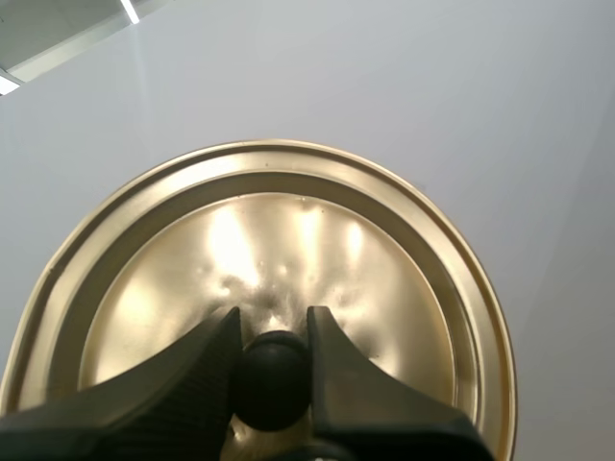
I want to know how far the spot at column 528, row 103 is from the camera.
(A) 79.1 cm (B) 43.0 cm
B

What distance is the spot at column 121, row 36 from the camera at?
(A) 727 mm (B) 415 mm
B

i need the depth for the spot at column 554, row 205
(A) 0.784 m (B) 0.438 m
B

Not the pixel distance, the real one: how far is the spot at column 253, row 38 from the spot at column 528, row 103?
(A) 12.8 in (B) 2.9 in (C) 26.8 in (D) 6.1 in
A

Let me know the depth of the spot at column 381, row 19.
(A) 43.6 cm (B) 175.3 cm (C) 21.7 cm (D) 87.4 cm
A

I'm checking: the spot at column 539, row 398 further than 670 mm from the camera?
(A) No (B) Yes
A

